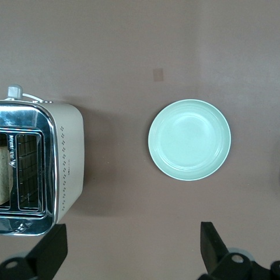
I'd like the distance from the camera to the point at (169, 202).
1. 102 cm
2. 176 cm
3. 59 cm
3
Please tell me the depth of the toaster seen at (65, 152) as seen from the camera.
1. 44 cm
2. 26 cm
1
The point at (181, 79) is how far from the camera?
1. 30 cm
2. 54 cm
2
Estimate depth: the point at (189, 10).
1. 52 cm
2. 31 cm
1
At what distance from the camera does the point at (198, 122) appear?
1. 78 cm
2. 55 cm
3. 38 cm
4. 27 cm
2
